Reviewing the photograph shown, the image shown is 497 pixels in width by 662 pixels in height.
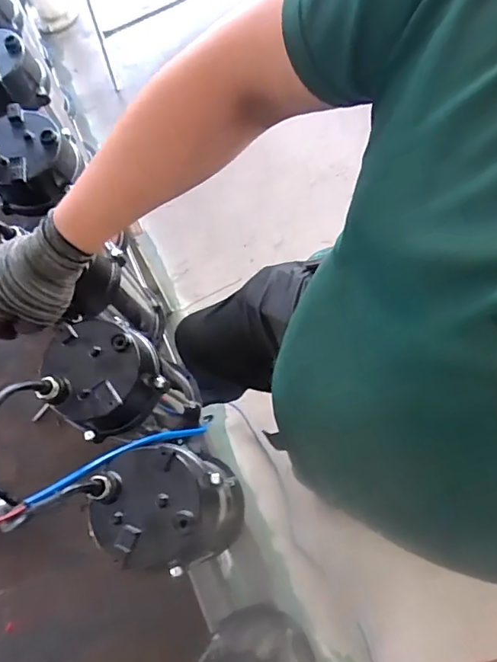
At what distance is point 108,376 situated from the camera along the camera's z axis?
0.515m

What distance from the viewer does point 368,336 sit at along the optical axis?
377 mm

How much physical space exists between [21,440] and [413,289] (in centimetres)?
65.8

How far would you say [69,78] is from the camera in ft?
6.960

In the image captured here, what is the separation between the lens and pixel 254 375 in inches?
32.65

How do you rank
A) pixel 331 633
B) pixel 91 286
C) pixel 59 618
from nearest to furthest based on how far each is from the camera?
pixel 91 286 < pixel 59 618 < pixel 331 633

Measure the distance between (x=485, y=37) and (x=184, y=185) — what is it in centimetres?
30.2

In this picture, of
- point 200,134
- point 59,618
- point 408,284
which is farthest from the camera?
point 59,618

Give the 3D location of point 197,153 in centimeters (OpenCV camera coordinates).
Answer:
(-4.7, -16.2, 45.4)

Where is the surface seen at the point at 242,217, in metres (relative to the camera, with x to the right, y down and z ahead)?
(-0.021, -0.389, 1.712)

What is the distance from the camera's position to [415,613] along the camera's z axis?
1.249 m

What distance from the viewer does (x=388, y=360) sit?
35.4 centimetres

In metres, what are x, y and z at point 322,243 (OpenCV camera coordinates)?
(0.255, -0.306, 1.750)

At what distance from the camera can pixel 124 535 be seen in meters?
0.449

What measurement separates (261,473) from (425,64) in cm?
129.5

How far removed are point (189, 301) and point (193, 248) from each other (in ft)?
0.593

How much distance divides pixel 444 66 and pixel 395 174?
0.063 m

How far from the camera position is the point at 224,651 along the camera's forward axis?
0.613m

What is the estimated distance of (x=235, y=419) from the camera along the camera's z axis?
4.979 feet

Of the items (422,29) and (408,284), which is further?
(408,284)

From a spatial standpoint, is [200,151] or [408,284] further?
[200,151]

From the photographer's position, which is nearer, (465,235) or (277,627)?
(465,235)
